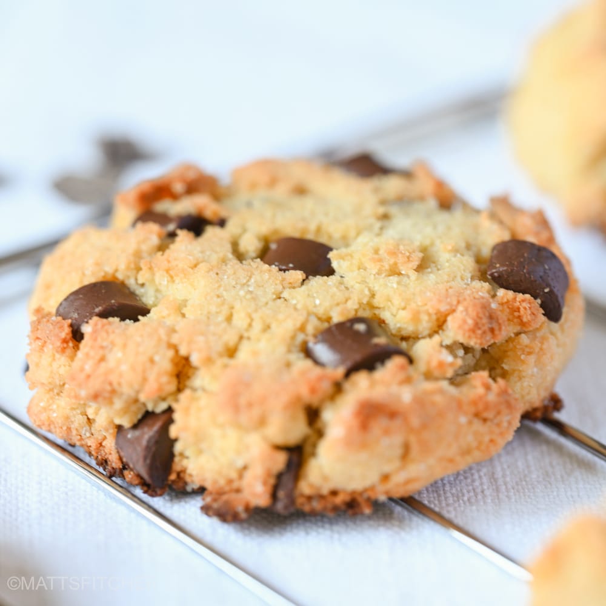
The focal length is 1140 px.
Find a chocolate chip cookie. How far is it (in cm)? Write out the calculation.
Pixel: (299, 334)
Endpoints: (31, 351), (579, 313)
Size in pixels = sqrt((579 - 31)^2 + (351 - 313)^2) = 549 px
Physical size: about 6.4 cm
Distance = focal length * physical size / size in pixels = 1140 * 6.4 / 549 = 13.3 cm
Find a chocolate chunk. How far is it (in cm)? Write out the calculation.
Pixel: (354, 345)
Endpoints: (306, 348), (403, 350)
Size in pixels = sqrt((403 - 306)^2 + (350 - 348)^2) = 97 px
Physical size: about 1.1 cm
Distance = focal length * physical size / size in pixels = 1140 * 1.1 / 97 = 12.9 cm
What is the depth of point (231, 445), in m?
0.12
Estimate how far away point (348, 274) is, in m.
0.14
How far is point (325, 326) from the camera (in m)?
0.13
